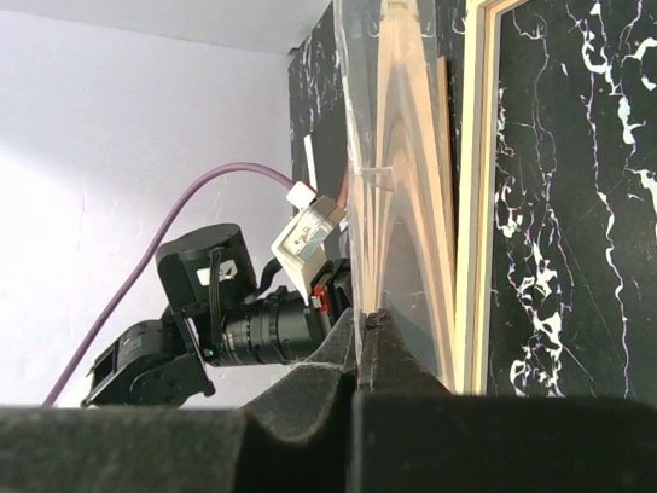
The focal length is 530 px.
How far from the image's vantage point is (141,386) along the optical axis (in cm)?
41.5

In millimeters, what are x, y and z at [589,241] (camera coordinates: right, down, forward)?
(164, -4, 311)

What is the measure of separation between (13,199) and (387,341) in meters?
0.848

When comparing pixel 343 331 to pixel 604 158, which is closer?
pixel 343 331

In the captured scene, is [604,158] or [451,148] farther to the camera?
[451,148]

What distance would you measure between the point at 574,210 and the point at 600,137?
4.9cm

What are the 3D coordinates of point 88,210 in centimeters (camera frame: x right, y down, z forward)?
(-36.1, -5.4, 84.8)

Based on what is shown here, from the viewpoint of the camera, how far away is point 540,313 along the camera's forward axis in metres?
0.352

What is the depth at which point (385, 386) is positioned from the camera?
86mm

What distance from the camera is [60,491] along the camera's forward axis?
0.032m

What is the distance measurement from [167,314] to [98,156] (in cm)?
47.6

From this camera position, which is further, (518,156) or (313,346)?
(313,346)

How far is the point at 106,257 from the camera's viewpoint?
0.847 metres

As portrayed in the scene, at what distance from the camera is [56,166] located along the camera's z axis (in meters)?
0.841

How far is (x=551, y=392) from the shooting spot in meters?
0.341

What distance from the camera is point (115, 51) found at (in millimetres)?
890

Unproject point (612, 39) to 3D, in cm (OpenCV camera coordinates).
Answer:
(17.0, -12.4, 29.5)

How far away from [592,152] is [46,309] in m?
0.775

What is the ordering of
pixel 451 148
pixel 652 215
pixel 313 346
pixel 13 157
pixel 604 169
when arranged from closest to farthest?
pixel 652 215 < pixel 604 169 < pixel 313 346 < pixel 451 148 < pixel 13 157

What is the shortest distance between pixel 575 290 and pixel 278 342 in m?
0.227

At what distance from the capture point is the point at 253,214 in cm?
92.9

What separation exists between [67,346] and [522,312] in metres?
0.693

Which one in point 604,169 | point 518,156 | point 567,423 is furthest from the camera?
point 518,156
